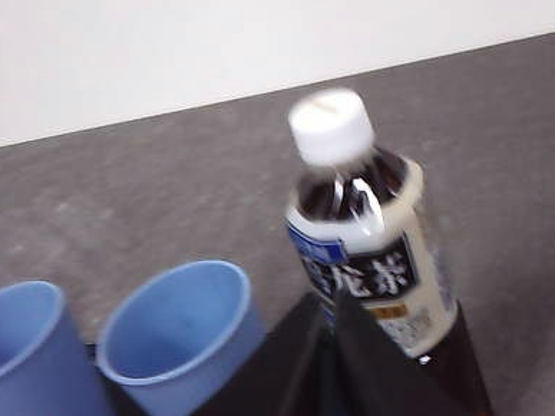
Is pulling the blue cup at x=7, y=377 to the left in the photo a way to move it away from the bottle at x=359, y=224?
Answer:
yes
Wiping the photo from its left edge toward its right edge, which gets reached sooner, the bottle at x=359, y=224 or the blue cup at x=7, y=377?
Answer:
the blue cup
